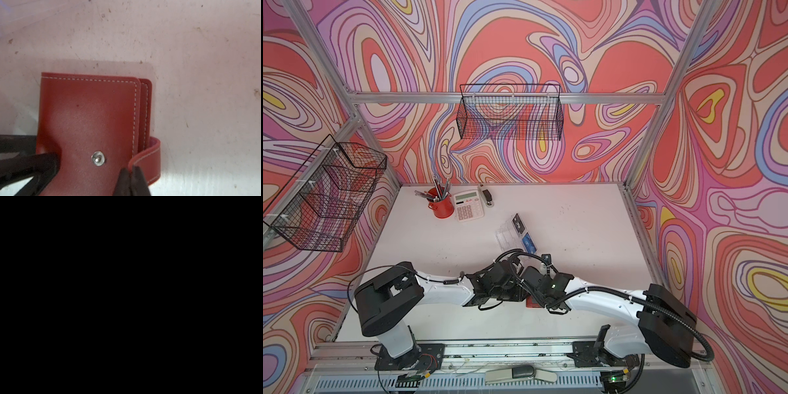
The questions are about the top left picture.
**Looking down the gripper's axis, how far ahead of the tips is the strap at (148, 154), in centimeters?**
About 1.7 cm.

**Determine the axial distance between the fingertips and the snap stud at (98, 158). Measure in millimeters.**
About 22 mm.

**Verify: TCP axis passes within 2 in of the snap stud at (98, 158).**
Yes.

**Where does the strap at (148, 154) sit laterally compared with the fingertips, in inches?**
Right 0.5 in.

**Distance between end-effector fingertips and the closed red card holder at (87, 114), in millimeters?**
About 45 mm.

